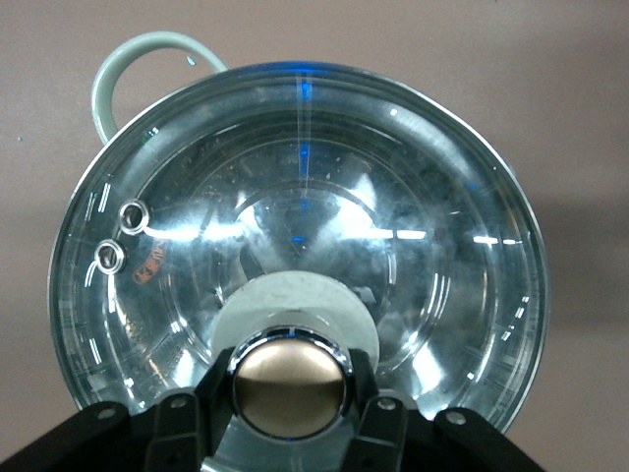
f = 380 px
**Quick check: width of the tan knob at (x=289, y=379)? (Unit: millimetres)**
38 mm

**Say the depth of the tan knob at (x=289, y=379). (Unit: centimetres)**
13.3 cm

